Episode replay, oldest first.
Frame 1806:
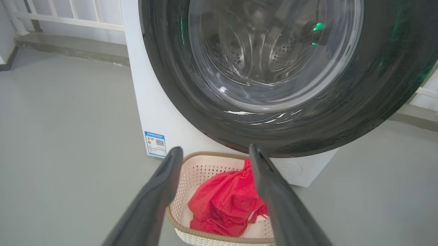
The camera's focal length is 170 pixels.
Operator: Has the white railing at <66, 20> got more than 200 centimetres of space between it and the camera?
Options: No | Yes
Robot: No
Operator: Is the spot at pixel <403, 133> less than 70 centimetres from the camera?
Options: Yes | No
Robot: No
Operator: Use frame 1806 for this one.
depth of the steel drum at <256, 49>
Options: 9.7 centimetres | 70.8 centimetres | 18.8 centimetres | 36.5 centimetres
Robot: 36.5 centimetres
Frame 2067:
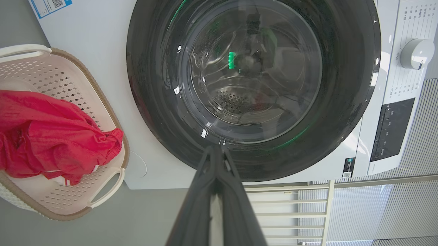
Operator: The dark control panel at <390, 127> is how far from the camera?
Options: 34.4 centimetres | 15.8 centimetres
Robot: 34.4 centimetres
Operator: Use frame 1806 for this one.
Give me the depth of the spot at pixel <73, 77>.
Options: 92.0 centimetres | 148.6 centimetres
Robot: 92.0 centimetres
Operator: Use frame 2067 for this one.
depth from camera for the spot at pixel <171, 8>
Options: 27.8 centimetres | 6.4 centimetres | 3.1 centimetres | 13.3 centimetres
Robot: 27.8 centimetres
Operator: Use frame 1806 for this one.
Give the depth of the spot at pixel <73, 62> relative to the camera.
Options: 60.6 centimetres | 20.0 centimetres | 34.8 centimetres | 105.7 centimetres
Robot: 105.7 centimetres
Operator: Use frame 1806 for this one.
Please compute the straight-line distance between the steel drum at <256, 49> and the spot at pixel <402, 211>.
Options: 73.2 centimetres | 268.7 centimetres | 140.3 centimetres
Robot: 73.2 centimetres
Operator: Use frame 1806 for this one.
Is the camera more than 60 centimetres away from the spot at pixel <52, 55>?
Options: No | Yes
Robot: Yes
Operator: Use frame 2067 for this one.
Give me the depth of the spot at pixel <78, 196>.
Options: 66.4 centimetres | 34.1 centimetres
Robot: 34.1 centimetres
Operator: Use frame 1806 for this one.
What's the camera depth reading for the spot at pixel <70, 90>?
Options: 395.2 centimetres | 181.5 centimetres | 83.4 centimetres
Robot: 83.4 centimetres
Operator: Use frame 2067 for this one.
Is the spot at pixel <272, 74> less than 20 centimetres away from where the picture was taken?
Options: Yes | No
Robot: No
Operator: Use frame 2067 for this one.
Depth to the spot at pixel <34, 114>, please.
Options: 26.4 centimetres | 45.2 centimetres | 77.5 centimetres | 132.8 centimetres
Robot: 26.4 centimetres
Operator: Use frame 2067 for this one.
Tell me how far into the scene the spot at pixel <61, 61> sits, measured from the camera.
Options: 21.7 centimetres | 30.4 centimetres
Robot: 30.4 centimetres
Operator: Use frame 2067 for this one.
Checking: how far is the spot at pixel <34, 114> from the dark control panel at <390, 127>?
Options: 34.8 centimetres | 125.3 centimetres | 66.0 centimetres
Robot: 66.0 centimetres
